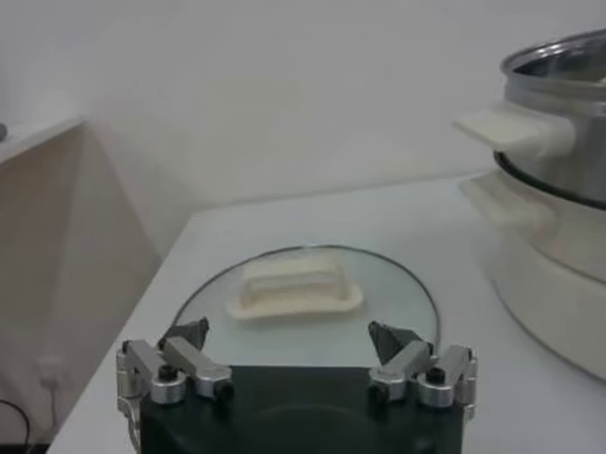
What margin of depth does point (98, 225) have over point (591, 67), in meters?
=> 0.392
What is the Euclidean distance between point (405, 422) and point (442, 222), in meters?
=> 0.463
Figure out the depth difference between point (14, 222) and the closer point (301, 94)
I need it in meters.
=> 0.144
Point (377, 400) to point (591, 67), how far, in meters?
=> 0.405
